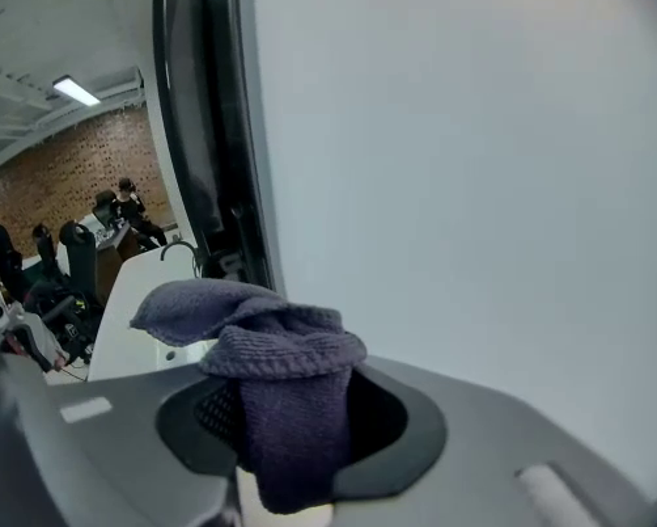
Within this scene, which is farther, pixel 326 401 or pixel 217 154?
pixel 217 154

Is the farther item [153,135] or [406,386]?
[153,135]

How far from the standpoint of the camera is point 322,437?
68mm

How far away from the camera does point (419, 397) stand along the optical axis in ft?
0.206

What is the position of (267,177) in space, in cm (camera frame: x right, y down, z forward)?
(-4.2, -6.1, 12.7)

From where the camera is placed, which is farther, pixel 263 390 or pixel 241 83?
pixel 241 83

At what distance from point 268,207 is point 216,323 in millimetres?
91

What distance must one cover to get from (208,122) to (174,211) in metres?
2.693

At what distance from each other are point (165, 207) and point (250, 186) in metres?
4.126

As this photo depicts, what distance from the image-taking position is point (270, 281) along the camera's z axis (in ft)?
0.600

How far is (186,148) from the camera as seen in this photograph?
0.140 meters

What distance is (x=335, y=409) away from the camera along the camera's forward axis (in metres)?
0.072

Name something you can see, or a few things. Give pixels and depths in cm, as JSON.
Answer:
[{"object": "dark grey-purple knitted cloth", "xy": [279, 365], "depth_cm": 6.8}]

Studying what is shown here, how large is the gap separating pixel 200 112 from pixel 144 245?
9.457 ft

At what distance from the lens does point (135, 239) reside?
1.731 metres

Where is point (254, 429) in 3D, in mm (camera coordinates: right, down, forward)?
(-28, 69, 64)

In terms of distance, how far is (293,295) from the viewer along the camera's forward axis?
0.595ft

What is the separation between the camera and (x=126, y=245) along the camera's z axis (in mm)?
1461
